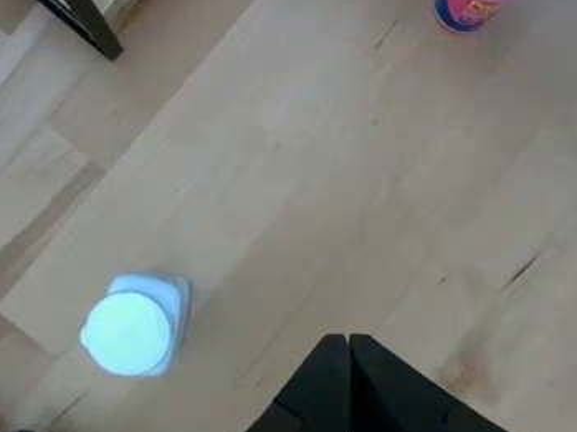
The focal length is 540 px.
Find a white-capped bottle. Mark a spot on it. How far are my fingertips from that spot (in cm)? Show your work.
Where the fingertips would meet: at (343, 363), depth ≈ 11.0 cm
White-capped bottle: at (133, 330), depth ≈ 24.8 cm
Forward = object depth - fingertip depth = 24.8 - 11.0 = 13.8 cm
Right of the fingertips ≈ -8.4 cm
Down from the fingertips ≈ 0.9 cm
Total distance = √(forward² + right² + down²) = √(13.8² + (-8.4)² + 0.9²) = 16.2 cm
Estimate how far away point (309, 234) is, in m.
0.337
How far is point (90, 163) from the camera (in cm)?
32.4
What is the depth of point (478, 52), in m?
0.340
